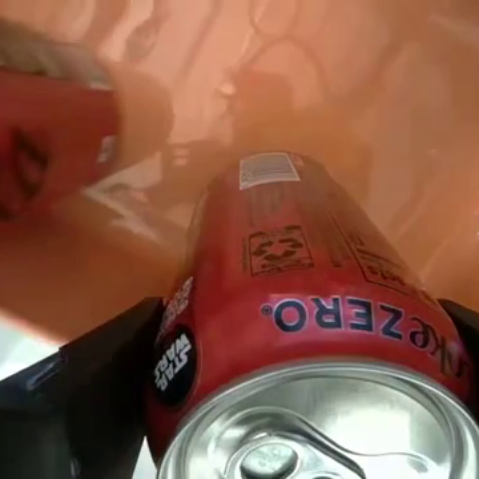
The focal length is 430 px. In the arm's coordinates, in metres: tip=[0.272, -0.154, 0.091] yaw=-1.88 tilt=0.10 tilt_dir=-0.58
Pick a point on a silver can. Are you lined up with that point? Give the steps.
Silver can: at (317, 419)
Spot straight below the gripper: (283, 319)
Error right in the image ≈ 0.000 m
Error up in the image ≈ 0.002 m
Image right, in the arm's axes = (cos(yaw), sin(yaw)) = (cos(-1.88), sin(-1.88)) = (-0.304, -0.953)
Image up, in the arm's axes = (-sin(yaw), cos(yaw)) = (0.953, -0.304)
Move = error right · image right + error up · image up = 0.000 · (-0.304, -0.953) + 0.002 · (0.953, -0.304) = (0.002, -0.001) m
Goal = tip + move = (0.272, -0.154) + (0.002, -0.001) = (0.274, -0.155) m
Distance to move = √(0.002² + (-0.001)²) = 0.002 m
Lined up (within 0.02 m)? 0.002 < 0.02, so yes
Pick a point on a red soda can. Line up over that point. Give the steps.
Red soda can: at (309, 386)
Spot straight below the gripper: (283, 319)
Error right in the image ≈ -0.001 m
Error up in the image ≈ 0.009 m (measured parallel to the ground, though from here the point appears below the landing spot)
Image right, in the arm's axes = (cos(yaw), sin(yaw)) = (cos(-1.88), sin(-1.88)) = (-0.304, -0.953)
Image up, in the arm's axes = (-sin(yaw), cos(yaw)) = (0.953, -0.304)
Move = error right · image right + error up · image up = -0.001 · (-0.304, -0.953) + 0.009 · (0.953, -0.304) = (0.009, -0.002) m
Goal = tip + move = (0.272, -0.154) + (0.009, -0.002) = (0.281, -0.156) m
Distance to move = √(0.009² + (-0.002)²) = 0.009 m
Lined up to begin with (within 0.02 m)? 0.009 < 0.02, so yes
